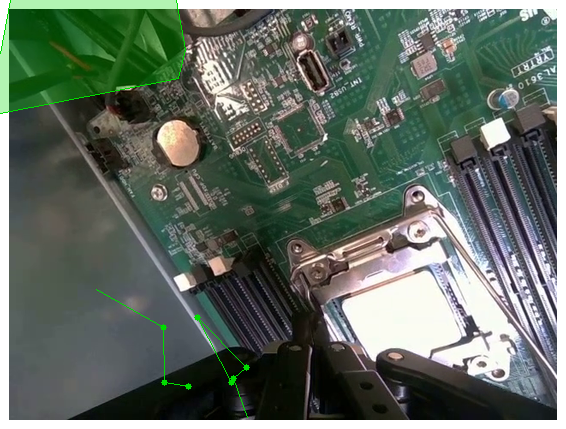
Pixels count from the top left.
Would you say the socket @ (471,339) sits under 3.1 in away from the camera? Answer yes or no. no
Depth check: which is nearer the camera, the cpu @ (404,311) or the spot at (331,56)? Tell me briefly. The spot at (331,56) is nearer the lens.
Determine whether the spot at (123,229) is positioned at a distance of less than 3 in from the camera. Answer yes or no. no
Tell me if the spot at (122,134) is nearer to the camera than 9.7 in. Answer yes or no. yes
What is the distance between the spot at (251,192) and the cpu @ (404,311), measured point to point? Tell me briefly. Approximately 3.3 in.
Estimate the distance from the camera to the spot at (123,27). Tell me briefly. 6.0 in.
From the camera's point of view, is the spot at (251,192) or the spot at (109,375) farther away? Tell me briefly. I'd go with the spot at (251,192).
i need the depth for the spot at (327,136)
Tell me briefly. Estimated at 5.4 in.
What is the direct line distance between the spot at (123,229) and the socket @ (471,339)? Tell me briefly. Looks like 6.5 in.
